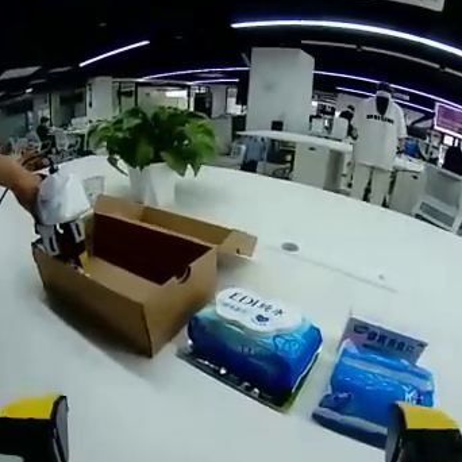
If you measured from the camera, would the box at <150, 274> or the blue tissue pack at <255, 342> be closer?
the blue tissue pack
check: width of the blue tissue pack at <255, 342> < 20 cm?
yes
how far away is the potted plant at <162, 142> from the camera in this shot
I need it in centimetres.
roughly 71.0 cm
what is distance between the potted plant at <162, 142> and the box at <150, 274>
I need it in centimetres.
roughly 42.1 cm
